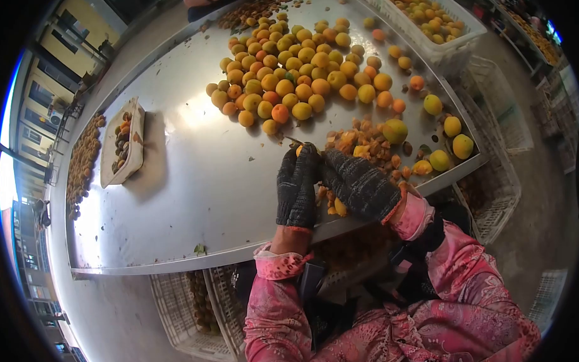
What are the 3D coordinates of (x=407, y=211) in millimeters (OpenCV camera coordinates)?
(157, 42, 222)

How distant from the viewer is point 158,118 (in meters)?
0.55

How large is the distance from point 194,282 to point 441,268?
93.9 cm

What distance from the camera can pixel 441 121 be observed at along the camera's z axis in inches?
13.69

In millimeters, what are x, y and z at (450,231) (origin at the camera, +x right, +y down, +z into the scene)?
(231, 75, 202)

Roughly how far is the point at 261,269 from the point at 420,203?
253 mm

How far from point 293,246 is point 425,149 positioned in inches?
13.47

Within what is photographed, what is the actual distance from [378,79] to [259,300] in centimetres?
50.7

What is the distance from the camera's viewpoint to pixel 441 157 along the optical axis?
1.002ft

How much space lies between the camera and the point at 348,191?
251 mm

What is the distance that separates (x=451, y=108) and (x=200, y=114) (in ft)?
21.57

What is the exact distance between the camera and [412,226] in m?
0.22

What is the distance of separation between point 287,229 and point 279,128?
0.25 m

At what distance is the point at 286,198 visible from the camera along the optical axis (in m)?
0.27

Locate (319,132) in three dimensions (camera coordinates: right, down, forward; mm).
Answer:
(70, -116, 447)

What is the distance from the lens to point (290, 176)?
0.28 m

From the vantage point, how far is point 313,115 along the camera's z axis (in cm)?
44.5

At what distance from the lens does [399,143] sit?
14.04 inches
